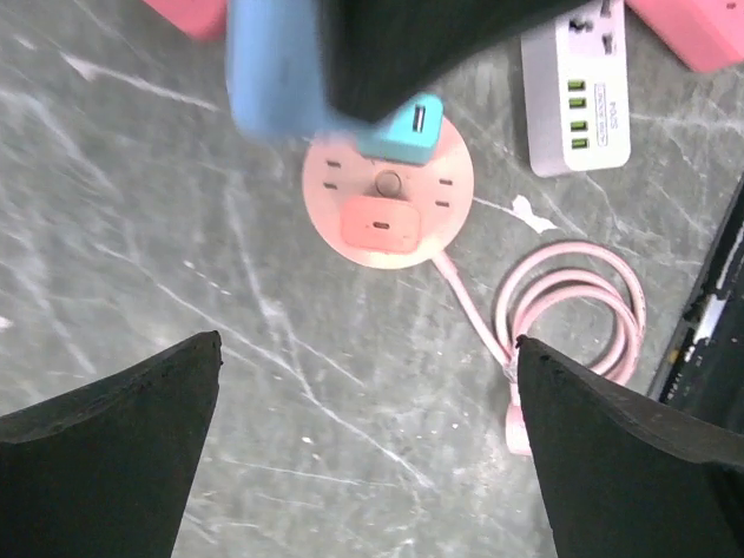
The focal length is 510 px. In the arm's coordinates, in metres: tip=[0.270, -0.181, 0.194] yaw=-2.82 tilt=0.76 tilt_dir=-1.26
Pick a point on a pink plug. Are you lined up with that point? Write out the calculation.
Pink plug: pixel (713, 30)
Going straight down, the gripper lands at: (375, 277)
Offset right in the image ≈ 0.186 m
Offset up in the image ≈ 0.145 m
Image right, in the arm's axes = (cos(yaw), sin(yaw)) = (cos(-2.82), sin(-2.82)) = (-0.949, -0.316)
Image up, in the arm's axes = (-sin(yaw), cos(yaw)) = (0.316, -0.949)
Move = offset right · image right + offset up · image up = 0.186 · (-0.949, -0.316) + 0.145 · (0.316, -0.949) = (-0.131, -0.196) m
Goal = tip + move = (0.270, -0.181) + (-0.131, -0.196) = (0.139, -0.377) m
Length of the move = √((-0.131)² + (-0.196)²) = 0.236 m
Lined up (within 0.02 m)? 0.236 ≥ 0.02, so no
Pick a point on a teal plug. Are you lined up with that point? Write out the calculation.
Teal plug: pixel (401, 142)
Going straight down, the gripper lands at: (375, 277)
Offset right in the image ≈ 0.013 m
Offset up in the image ≈ 0.075 m
Image right, in the arm's axes = (cos(yaw), sin(yaw)) = (cos(-2.82), sin(-2.82)) = (-0.949, -0.316)
Image up, in the arm's axes = (-sin(yaw), cos(yaw)) = (0.316, -0.949)
Move = offset right · image right + offset up · image up = 0.013 · (-0.949, -0.316) + 0.075 · (0.316, -0.949) = (0.011, -0.075) m
Goal = tip + move = (0.270, -0.181) + (0.011, -0.075) = (0.281, -0.256) m
Length of the move = √(0.011² + (-0.075)²) = 0.076 m
Lined up (within 0.02 m)? 0.076 ≥ 0.02, so no
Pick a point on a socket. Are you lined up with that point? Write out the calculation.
Socket: pixel (574, 47)
Going straight down, the gripper lands at: (375, 277)
Offset right in the image ≈ 0.108 m
Offset up in the image ≈ 0.133 m
Image right, in the arm's axes = (cos(yaw), sin(yaw)) = (cos(-2.82), sin(-2.82)) = (-0.949, -0.316)
Image up, in the arm's axes = (-sin(yaw), cos(yaw)) = (0.316, -0.949)
Move = offset right · image right + offset up · image up = 0.108 · (-0.949, -0.316) + 0.133 · (0.316, -0.949) = (-0.060, -0.160) m
Goal = tip + move = (0.270, -0.181) + (-0.060, -0.160) = (0.210, -0.341) m
Length of the move = √((-0.060)² + (-0.160)²) = 0.171 m
Lined up (within 0.02 m)? 0.171 ≥ 0.02, so no
